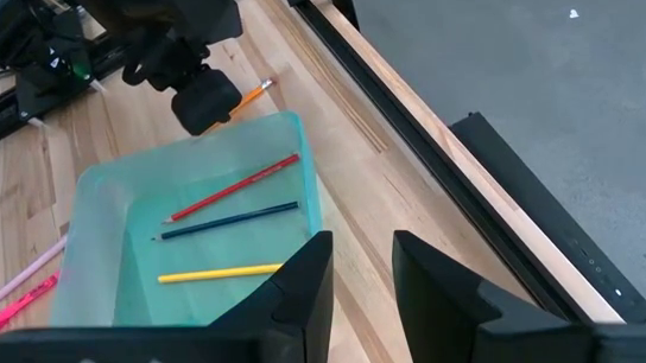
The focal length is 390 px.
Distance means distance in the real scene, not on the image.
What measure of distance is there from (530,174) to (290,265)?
0.751 m

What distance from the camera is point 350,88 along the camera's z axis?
46.5cm

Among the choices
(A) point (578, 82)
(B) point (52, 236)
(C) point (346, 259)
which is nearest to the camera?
(C) point (346, 259)

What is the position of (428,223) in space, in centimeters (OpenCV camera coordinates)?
(10.0, 4.0, 36.5)

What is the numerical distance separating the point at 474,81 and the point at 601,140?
0.470m

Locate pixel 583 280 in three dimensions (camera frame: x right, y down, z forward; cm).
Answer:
(20.9, 7.9, 30.1)

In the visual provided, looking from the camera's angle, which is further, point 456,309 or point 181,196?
point 181,196

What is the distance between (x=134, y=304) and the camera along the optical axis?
41.1 cm

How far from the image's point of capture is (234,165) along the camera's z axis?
1.510ft

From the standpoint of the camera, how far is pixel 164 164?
46.9 centimetres

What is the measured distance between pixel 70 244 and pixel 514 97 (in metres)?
1.415

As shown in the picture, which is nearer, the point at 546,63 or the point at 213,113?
the point at 213,113

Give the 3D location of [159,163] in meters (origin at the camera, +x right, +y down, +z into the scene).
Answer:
(-0.197, -0.022, 0.469)

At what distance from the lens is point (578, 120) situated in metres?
1.273

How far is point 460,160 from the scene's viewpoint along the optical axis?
37.2 centimetres

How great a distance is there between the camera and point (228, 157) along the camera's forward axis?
46.0 cm

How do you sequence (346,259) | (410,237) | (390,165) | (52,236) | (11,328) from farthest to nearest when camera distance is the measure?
(52,236) > (11,328) > (390,165) > (346,259) > (410,237)

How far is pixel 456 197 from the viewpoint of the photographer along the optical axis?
0.363 meters

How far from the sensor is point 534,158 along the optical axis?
4.118ft

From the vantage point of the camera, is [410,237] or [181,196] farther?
[181,196]

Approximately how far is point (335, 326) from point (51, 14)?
2.163ft

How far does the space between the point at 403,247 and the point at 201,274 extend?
0.352 meters

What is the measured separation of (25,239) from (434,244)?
50.2 centimetres
